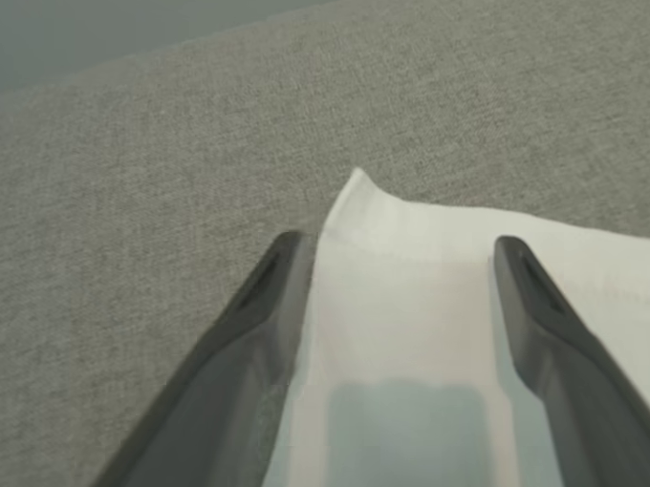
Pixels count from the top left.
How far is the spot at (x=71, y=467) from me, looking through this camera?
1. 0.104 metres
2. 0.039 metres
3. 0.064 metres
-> 1
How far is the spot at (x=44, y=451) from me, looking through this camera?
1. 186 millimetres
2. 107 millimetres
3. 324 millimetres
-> 2
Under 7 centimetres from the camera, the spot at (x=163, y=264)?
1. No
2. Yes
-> 1
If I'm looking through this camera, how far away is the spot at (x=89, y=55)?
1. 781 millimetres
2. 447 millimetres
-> 2
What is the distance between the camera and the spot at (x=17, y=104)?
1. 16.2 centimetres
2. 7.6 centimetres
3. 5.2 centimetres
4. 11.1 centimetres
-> 1
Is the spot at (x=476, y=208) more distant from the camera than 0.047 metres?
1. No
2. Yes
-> 2
